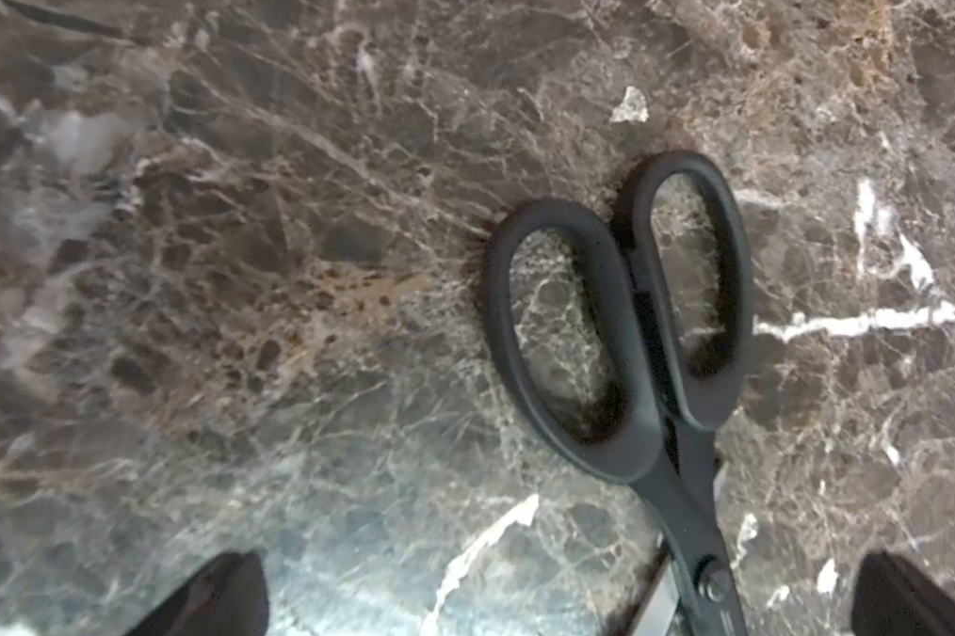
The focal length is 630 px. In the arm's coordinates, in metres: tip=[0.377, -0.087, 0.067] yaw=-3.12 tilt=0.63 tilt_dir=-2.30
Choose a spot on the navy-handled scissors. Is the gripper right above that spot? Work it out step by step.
Navy-handled scissors: pixel (655, 455)
Going straight down, the gripper lands at: (454, 467)
Error right in the image ≈ 0.044 m
Error up in the image ≈ 0.000 m
Image right, in the arm's axes = (cos(yaw), sin(yaw)) = (cos(-3.12), sin(-3.12)) = (-1.000, -0.022)
Image up, in the arm's axes = (-sin(yaw), cos(yaw)) = (0.022, -1.000)
Move = error right × image right + error up × image up = 0.044 × (-1.000, -0.022) + 0.000 × (0.022, -1.000) = (-0.044, -0.001) m
New position = tip + move = (0.377, -0.087) + (-0.044, -0.001) = (0.333, -0.088) m
Length of the move = √((-0.044)² + (-0.001)²) = 0.044 m
Lined up (within 0.02 m)? 0.044 ≥ 0.02, so no
